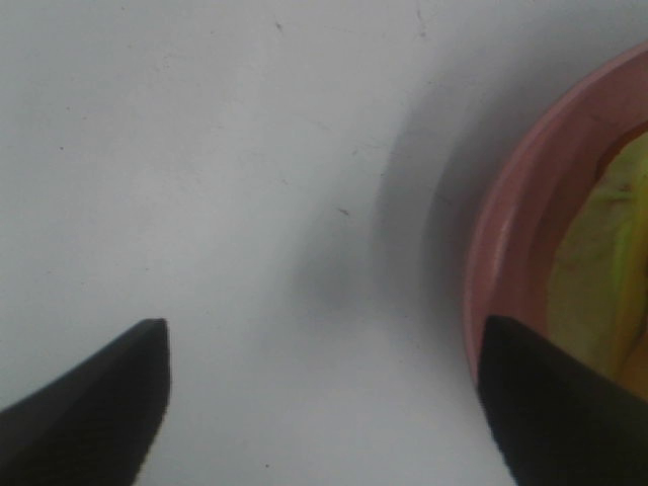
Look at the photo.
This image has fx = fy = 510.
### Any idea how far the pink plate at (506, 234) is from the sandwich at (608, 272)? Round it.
4 cm

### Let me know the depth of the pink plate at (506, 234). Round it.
22 cm

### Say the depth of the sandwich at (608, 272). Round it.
19 cm

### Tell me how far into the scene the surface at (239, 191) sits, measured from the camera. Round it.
22 cm

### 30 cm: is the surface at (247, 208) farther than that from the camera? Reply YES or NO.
NO

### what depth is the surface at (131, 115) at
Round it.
22 cm

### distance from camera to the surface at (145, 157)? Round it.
22 cm

